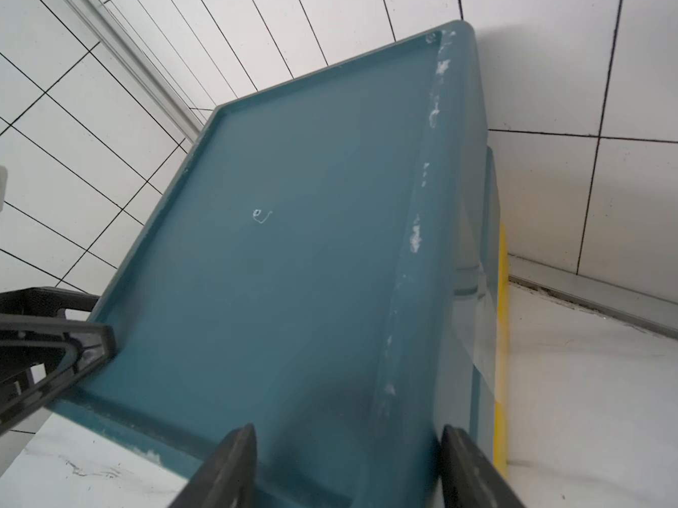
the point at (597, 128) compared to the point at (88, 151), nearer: point at (597, 128)
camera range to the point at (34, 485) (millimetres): 470
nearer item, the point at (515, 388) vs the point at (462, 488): point at (462, 488)
